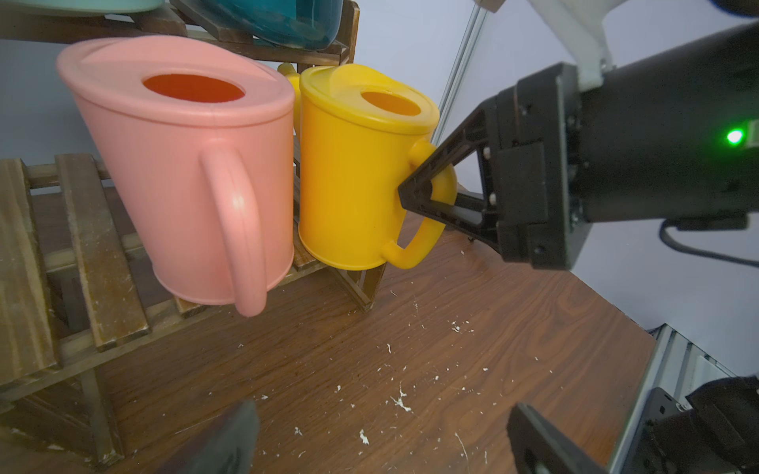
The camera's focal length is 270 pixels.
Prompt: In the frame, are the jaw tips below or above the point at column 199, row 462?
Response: Above

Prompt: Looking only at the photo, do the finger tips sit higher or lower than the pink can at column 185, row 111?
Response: Lower

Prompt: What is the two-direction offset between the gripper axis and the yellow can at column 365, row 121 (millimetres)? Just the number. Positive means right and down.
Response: [-9, -84]

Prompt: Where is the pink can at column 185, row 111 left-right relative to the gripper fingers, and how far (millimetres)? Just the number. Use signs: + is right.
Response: -76

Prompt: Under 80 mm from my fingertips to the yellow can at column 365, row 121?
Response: Nope

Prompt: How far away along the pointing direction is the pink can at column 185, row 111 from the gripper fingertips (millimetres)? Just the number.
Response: 56

